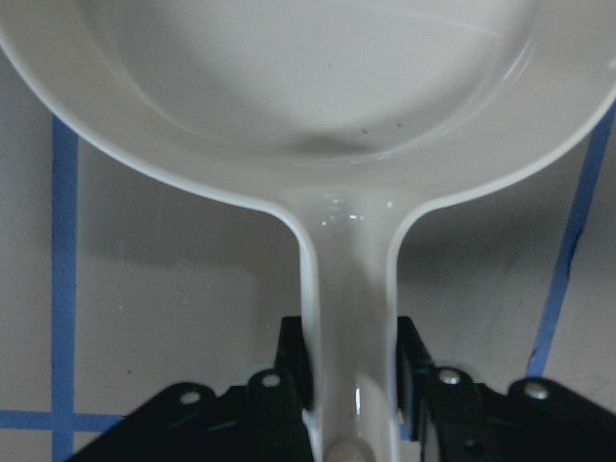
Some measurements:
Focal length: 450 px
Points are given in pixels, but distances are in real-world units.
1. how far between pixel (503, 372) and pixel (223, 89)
19.9 cm.
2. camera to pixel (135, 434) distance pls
8.8 cm.
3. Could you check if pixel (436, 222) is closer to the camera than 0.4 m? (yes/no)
Yes.
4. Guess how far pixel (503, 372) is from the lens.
23.8 cm.
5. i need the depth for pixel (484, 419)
9.0 cm.
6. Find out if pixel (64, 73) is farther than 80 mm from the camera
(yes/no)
Yes.
